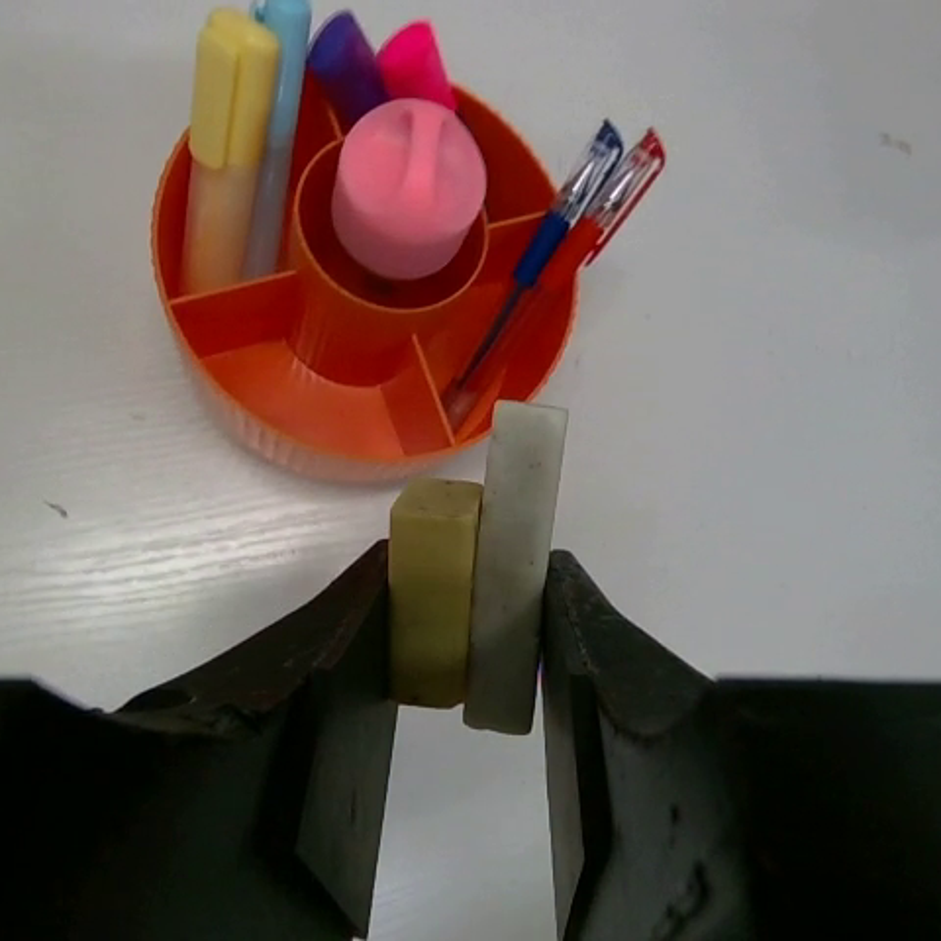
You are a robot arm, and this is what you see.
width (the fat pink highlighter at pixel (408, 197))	4.1 cm
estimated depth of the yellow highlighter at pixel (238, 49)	22.5 cm
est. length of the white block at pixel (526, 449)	5.5 cm
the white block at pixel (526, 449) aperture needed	1.1 cm
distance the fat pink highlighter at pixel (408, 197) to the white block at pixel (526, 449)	11.2 cm
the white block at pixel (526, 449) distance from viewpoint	12.7 cm
